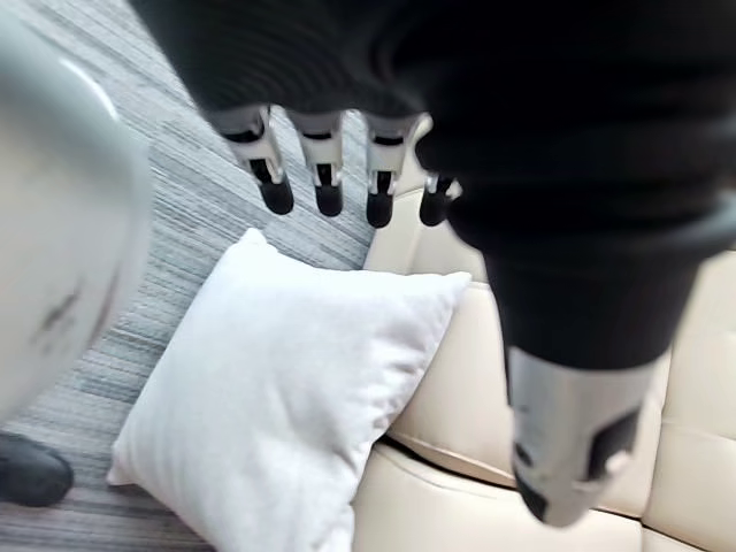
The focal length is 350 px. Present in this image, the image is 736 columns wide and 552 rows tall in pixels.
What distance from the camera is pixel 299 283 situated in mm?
439

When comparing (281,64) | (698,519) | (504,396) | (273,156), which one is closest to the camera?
(281,64)

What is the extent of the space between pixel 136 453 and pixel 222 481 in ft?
0.57

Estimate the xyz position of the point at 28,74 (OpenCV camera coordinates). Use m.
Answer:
(-0.162, -0.099, 0.157)

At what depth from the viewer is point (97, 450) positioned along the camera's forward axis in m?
0.46

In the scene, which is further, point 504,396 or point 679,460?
point 679,460

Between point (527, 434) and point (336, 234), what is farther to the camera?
point (336, 234)

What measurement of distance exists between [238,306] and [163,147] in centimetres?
27.9

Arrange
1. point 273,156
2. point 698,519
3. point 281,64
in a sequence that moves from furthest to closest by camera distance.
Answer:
1. point 698,519
2. point 273,156
3. point 281,64

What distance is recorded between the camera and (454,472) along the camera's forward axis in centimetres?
35.7

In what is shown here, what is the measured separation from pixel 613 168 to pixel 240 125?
95mm

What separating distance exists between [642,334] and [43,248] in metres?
0.23

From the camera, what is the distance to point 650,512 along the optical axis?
46.8cm

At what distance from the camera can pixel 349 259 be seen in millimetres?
719

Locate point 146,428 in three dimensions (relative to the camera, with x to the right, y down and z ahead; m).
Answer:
(-0.291, 0.177, 0.439)

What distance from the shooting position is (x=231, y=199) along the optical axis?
1.888 feet

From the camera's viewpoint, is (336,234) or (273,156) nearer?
(273,156)

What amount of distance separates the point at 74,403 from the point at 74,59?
18.27 inches

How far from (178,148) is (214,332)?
0.30 m

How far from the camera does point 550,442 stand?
6.0cm

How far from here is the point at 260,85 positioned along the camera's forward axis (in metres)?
0.07

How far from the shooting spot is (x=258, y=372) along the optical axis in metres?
0.39

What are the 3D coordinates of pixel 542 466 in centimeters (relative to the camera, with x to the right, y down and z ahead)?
(3.0, 3.3, 6.4)
